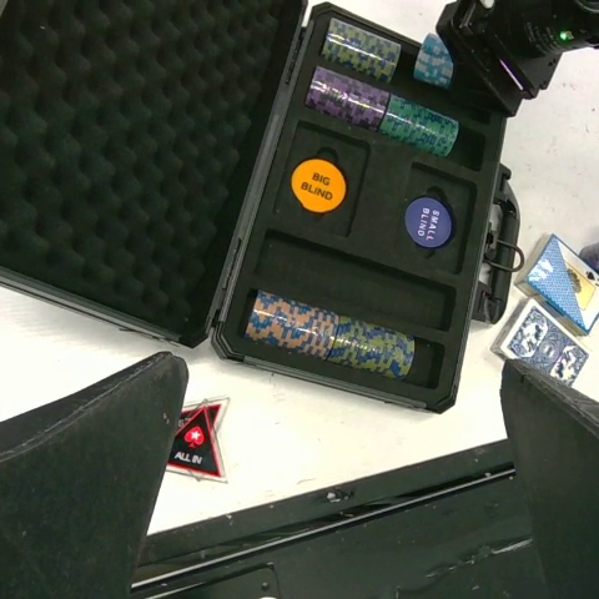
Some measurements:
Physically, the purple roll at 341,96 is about 6.7cm in length.
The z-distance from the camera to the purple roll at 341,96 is 45.8cm.
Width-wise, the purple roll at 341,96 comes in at 3.4cm.
